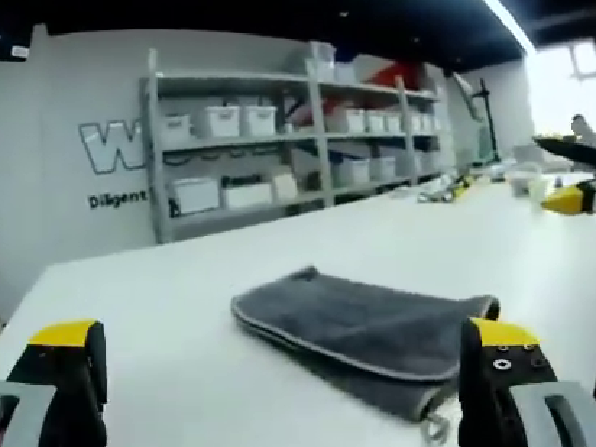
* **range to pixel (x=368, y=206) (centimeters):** 137.9
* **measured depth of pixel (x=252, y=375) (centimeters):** 30.7
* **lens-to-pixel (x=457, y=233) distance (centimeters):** 71.4
